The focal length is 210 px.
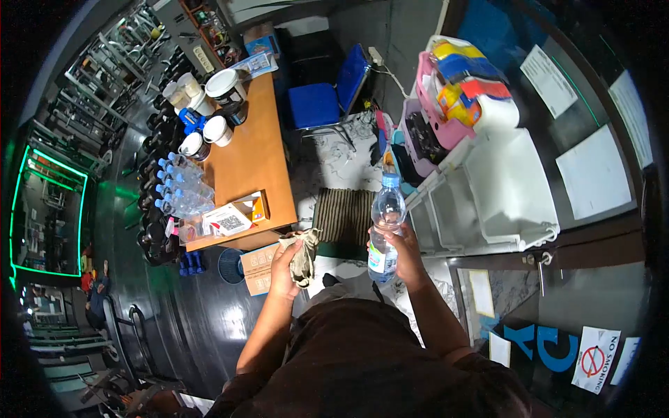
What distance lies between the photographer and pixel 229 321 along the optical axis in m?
1.523

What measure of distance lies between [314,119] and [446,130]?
3.135 ft

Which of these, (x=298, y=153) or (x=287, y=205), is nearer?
(x=287, y=205)

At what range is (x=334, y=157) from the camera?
66.25 inches

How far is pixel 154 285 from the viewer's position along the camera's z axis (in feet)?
5.270

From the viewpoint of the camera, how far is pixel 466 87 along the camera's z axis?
40.9 centimetres

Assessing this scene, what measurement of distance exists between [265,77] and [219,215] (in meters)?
0.930

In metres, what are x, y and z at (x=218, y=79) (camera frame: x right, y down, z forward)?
(-0.608, -0.749, 0.842)

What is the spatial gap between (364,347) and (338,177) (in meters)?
1.416

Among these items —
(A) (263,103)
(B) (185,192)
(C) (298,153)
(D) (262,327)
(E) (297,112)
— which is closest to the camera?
(D) (262,327)

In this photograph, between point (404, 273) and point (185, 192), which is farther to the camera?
point (185, 192)

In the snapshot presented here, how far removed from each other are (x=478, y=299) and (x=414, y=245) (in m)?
1.059

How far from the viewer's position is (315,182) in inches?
64.92

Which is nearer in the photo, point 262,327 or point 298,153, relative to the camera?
point 262,327

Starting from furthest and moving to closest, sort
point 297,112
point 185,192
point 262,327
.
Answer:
point 297,112
point 185,192
point 262,327

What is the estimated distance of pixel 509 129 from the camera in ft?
1.402

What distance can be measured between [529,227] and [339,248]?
1212 millimetres

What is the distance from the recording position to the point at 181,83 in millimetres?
732

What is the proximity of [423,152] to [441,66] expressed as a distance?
18.15 inches

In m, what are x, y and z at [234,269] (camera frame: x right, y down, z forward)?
(-0.750, 0.380, 1.492)

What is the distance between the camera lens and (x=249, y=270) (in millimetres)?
1217

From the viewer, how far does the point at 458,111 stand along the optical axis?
547mm

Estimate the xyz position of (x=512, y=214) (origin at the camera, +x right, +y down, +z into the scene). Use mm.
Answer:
(613, -17, 539)
